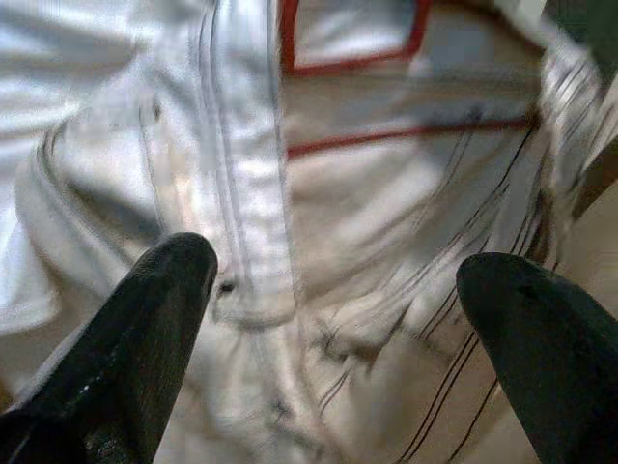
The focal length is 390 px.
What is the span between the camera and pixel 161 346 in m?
0.07

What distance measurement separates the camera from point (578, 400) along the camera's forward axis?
64 millimetres

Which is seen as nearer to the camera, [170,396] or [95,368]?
[95,368]

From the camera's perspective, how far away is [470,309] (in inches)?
3.90

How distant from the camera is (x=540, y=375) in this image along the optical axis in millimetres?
74

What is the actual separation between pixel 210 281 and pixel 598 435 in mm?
84

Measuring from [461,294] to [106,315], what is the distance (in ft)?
0.28

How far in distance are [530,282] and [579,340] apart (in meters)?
0.01

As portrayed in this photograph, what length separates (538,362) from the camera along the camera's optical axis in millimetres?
74

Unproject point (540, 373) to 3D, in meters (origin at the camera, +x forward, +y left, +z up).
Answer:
(0.074, -0.044, -0.028)

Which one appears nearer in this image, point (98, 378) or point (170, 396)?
point (98, 378)

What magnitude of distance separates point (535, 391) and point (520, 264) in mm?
26

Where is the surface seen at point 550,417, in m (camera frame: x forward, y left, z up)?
(0.071, -0.044, -0.035)

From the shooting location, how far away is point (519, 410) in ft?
0.27

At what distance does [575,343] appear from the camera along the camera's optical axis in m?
0.06

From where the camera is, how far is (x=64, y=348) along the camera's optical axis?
0.06 meters

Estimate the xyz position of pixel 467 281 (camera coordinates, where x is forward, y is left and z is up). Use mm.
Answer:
(100, -41, -14)

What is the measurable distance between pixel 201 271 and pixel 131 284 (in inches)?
0.84

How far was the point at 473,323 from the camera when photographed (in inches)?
3.87

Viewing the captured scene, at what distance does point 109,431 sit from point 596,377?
74 mm
